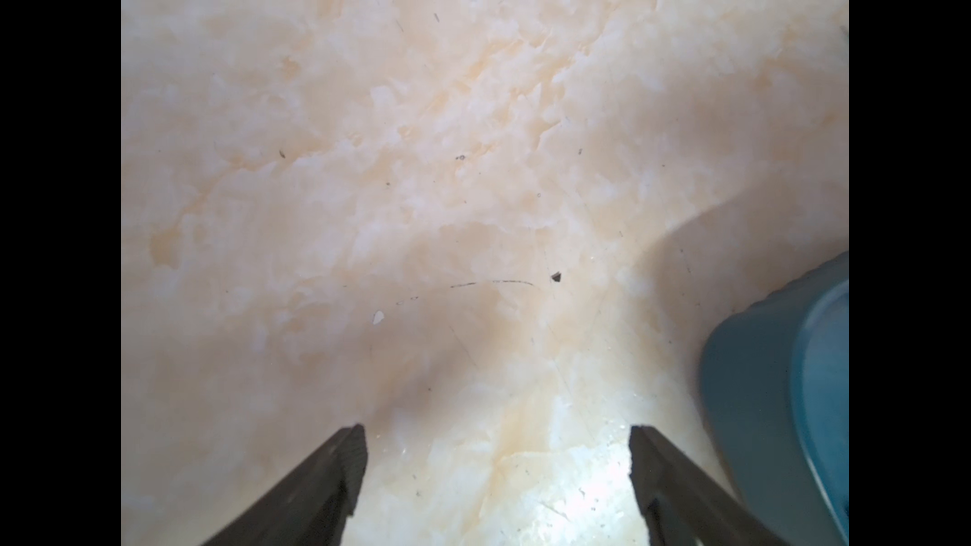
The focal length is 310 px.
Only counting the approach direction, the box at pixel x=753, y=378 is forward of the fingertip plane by 3.7 cm.
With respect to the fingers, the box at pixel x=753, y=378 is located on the right.
